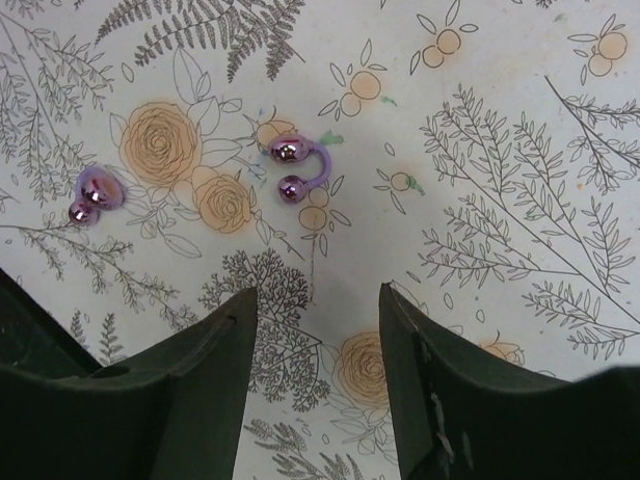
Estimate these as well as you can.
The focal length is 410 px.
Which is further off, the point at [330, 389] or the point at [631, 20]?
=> point at [330, 389]
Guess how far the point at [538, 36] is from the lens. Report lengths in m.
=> 0.159
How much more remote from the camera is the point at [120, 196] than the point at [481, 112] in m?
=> 0.028
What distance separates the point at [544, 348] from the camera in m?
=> 0.178
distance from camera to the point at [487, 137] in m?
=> 0.168
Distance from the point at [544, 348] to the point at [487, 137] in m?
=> 0.095
